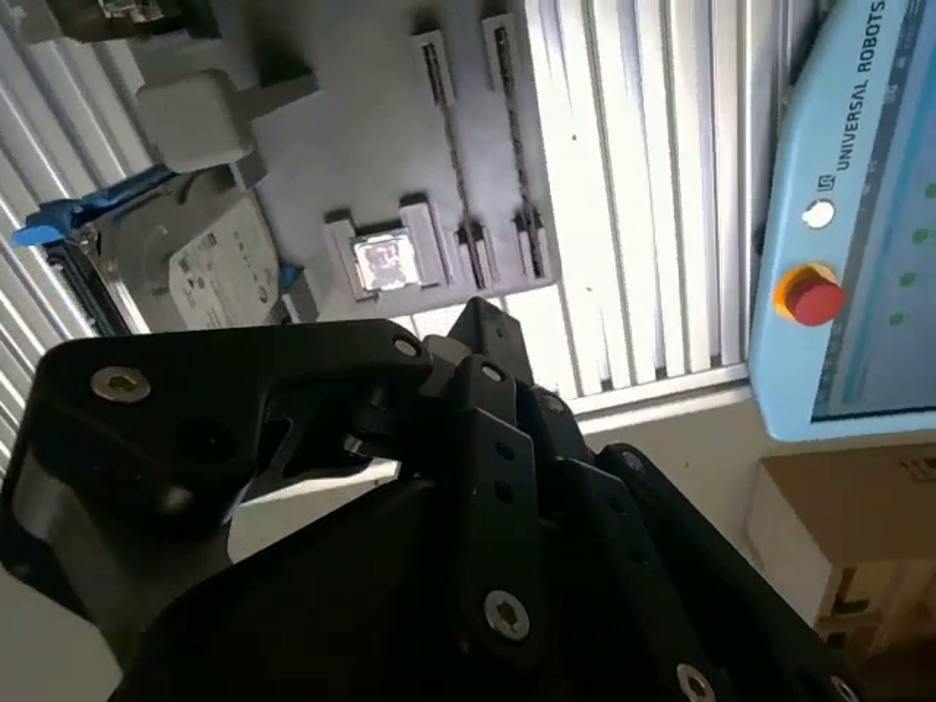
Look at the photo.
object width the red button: 3.1 centimeters.
